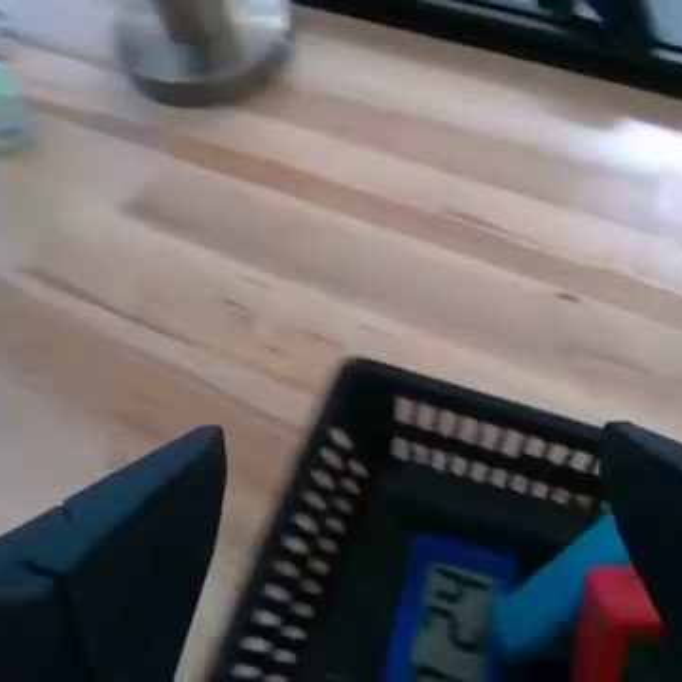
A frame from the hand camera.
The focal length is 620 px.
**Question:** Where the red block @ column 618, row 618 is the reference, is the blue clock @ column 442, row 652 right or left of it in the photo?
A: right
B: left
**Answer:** B

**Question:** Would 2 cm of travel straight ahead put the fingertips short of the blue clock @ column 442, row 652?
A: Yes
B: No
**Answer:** A

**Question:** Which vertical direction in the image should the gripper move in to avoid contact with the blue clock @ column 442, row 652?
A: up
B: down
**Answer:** A

